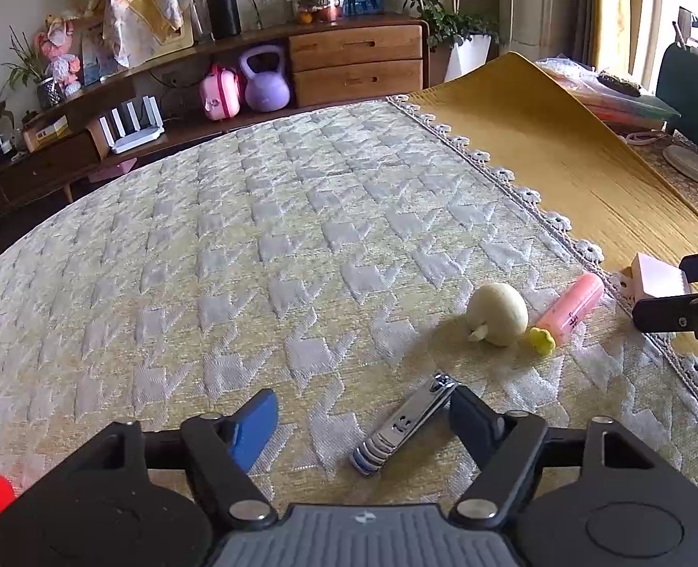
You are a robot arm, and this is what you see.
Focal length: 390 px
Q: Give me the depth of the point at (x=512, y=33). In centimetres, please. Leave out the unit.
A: 126.5
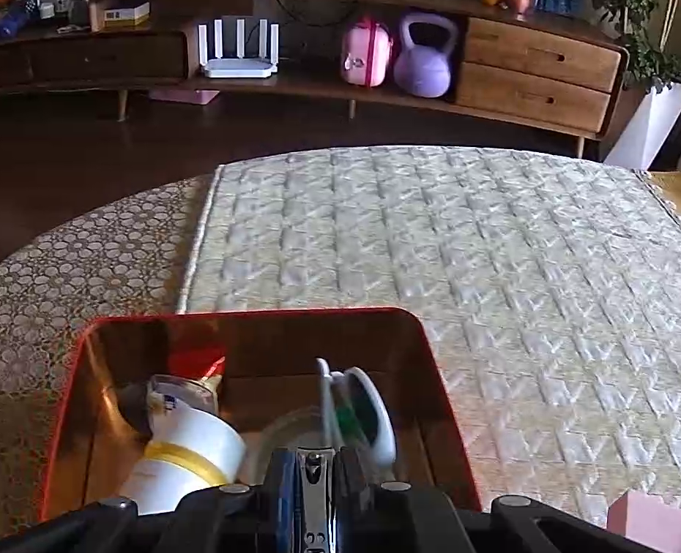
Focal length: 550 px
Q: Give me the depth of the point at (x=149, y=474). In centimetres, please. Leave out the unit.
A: 21.4
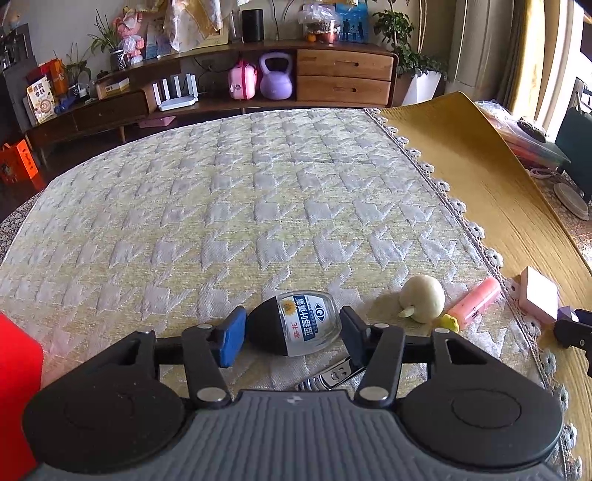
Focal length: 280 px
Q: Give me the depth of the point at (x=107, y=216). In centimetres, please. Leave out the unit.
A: 23.6
